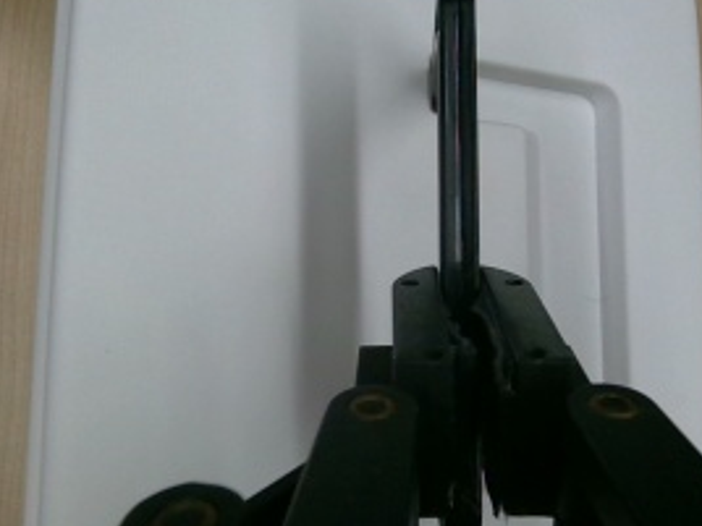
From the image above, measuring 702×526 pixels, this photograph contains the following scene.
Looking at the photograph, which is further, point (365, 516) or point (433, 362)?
point (433, 362)

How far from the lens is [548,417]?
75 millimetres

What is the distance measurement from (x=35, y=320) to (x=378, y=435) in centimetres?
23.1

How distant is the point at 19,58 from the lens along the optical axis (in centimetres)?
26.5

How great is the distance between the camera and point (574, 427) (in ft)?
0.219

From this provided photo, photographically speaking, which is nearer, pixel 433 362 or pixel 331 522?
pixel 331 522

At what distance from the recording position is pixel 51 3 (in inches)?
10.65

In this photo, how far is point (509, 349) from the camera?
8.0 cm

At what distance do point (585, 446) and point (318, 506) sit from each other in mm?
32

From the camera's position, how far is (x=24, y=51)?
266mm

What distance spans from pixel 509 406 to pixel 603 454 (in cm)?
1.6

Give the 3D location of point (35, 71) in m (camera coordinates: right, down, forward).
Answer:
(-0.138, -0.084, 0.266)

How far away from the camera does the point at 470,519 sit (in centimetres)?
8.3

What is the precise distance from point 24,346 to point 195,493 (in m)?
0.225

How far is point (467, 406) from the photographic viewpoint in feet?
0.283

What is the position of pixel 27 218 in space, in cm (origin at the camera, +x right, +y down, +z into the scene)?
(-13.8, -1.9, 25.8)
